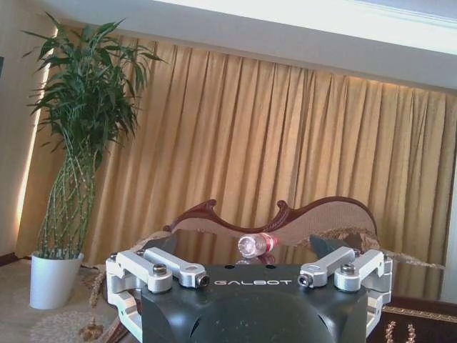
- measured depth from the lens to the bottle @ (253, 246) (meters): 0.745
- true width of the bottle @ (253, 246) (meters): 0.057
